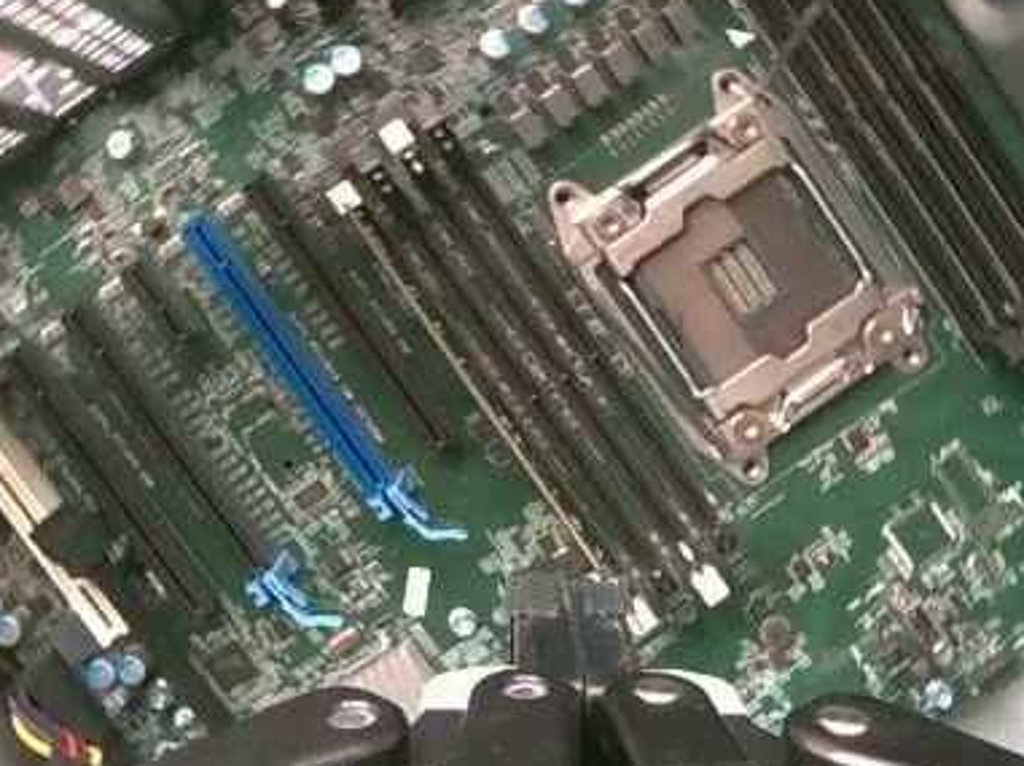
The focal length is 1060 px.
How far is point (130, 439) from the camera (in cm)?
29.9
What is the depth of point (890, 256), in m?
0.303
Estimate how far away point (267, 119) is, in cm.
29.6
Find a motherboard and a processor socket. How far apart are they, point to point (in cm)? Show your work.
Motherboard: at (576, 213), depth: about 29.8 cm
Processor socket: at (753, 291), depth: about 30.1 cm
Difference in the image plane: about 5.5 cm
Depth difference = 30.1 - 29.8 = 0.3 cm
Distance = sqrt(difference in the image plane^2 + depth difference^2) = sqrt(5.5^2 + 0.3^2) = 5.5 cm
